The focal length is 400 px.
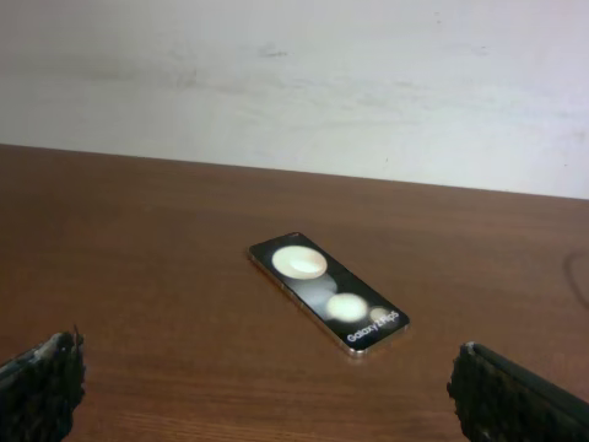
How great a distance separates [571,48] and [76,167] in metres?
0.699

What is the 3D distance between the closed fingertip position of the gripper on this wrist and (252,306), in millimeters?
268

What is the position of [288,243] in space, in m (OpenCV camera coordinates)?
(-0.007, 0.025, 0.437)

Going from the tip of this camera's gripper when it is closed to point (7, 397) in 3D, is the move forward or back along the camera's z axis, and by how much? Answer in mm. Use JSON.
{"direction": "back", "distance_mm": 28}

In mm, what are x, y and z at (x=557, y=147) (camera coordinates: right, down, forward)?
(388, -108, 603)

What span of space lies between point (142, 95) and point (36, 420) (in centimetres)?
57.0

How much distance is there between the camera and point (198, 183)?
1.830ft

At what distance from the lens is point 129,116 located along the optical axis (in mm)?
588

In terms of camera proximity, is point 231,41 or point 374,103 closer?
point 231,41

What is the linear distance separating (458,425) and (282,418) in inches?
4.78

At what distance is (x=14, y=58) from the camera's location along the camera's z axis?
548 millimetres

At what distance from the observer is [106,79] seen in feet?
1.844

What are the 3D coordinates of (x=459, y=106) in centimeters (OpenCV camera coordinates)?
(23.4, -16.3, 57.5)

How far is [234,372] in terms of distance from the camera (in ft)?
0.966

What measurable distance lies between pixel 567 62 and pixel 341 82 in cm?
29.9

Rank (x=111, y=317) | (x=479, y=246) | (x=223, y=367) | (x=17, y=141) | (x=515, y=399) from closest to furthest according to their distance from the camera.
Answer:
(x=515, y=399)
(x=223, y=367)
(x=111, y=317)
(x=479, y=246)
(x=17, y=141)

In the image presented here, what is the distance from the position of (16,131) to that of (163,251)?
0.394m

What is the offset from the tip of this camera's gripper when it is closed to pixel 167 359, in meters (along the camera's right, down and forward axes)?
(-0.091, 0.071, 0.203)

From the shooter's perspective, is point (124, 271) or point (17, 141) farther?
point (17, 141)

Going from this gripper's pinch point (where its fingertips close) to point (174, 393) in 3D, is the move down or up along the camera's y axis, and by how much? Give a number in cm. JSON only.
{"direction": "down", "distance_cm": 8.7}

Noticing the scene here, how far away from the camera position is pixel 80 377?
3.64 inches

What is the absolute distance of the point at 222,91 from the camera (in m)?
0.569

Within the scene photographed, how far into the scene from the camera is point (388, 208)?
55.1 centimetres

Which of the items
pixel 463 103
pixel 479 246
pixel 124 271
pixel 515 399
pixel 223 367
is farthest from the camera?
pixel 463 103

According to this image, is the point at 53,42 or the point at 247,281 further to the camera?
the point at 53,42

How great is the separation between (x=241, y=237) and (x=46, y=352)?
1.221 feet

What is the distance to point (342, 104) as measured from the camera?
577 millimetres
